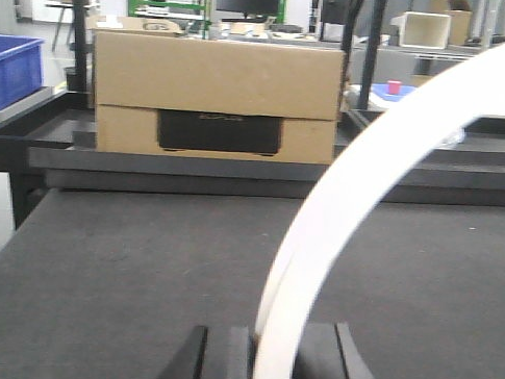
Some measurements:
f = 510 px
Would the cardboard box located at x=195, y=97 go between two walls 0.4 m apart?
Yes
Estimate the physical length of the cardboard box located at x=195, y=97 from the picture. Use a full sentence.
The object referred to as the cardboard box located at x=195, y=97 is roughly 0.448 m long.
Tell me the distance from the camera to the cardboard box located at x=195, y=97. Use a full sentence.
The depth of the cardboard box located at x=195, y=97 is 0.956 m.
